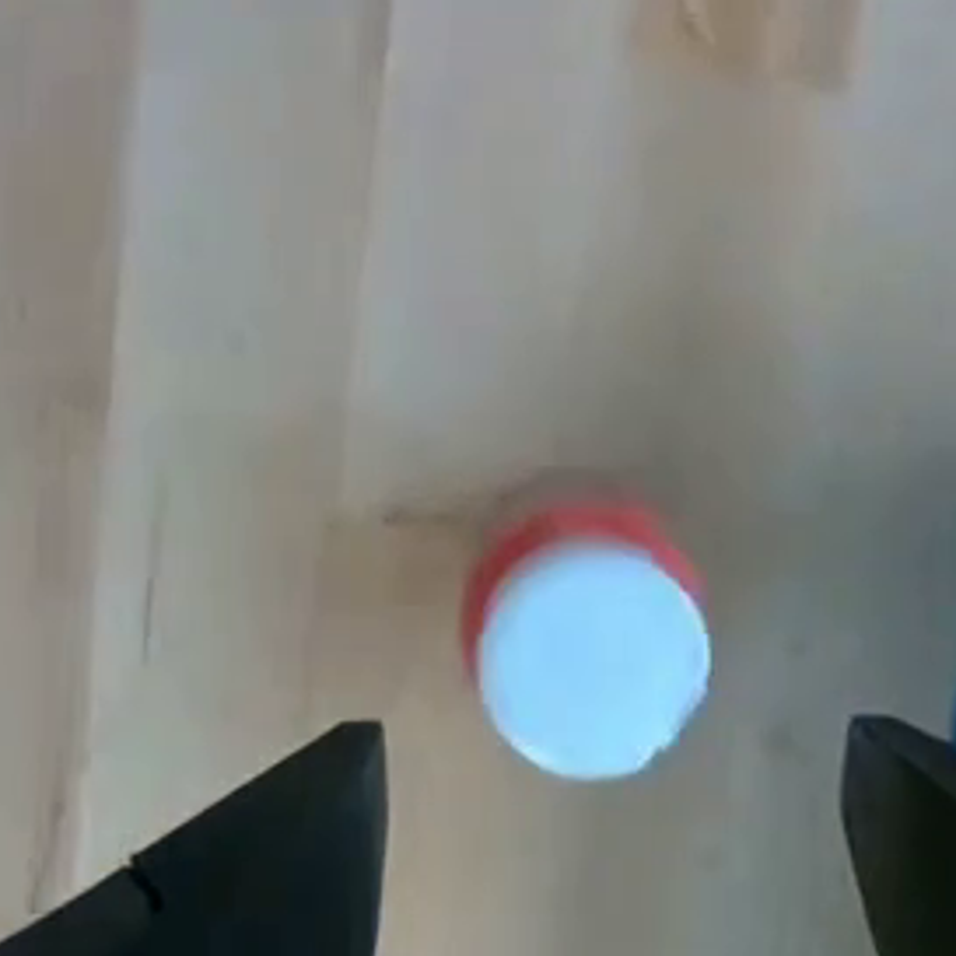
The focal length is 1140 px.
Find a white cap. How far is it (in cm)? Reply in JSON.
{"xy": [590, 639], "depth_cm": 13.0}
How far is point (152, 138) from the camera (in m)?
0.215
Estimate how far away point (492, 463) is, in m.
0.225
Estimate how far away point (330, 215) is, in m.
0.218
